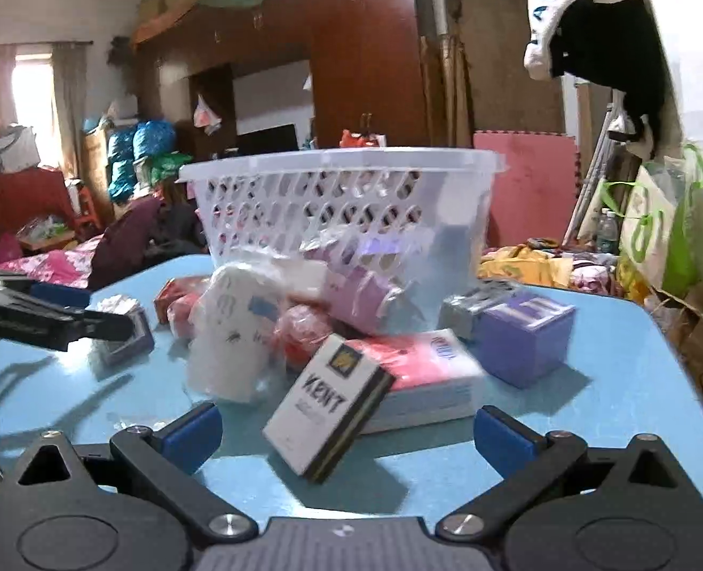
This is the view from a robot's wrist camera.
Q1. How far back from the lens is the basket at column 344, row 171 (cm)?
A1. It's 26.9 cm away.

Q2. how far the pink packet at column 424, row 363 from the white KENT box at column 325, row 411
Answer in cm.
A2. approx 6.1 cm

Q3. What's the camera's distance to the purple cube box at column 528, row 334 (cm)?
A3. Approximately 20.1 cm.

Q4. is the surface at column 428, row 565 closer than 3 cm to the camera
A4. no

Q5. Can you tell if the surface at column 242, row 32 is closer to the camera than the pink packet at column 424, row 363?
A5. no

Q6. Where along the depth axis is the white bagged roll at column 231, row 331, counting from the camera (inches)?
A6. Somewhere near 7.4 in.

